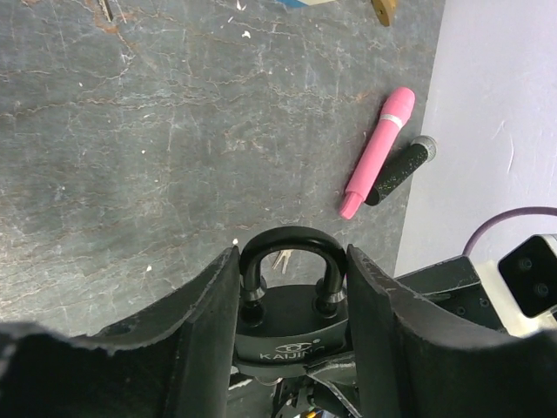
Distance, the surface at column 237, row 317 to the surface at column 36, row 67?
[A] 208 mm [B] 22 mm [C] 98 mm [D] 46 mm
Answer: A
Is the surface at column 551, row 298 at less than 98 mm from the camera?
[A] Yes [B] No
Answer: B
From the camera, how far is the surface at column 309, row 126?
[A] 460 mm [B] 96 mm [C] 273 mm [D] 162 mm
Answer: A
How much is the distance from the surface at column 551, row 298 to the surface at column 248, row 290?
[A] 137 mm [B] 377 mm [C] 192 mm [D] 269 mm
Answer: C
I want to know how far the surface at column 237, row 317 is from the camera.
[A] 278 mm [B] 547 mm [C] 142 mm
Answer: C
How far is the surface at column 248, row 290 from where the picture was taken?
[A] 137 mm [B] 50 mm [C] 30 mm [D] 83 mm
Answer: A
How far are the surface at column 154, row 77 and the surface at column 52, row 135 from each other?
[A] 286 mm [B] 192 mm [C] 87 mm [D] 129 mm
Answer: C
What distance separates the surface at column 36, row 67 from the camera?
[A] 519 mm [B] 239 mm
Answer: B
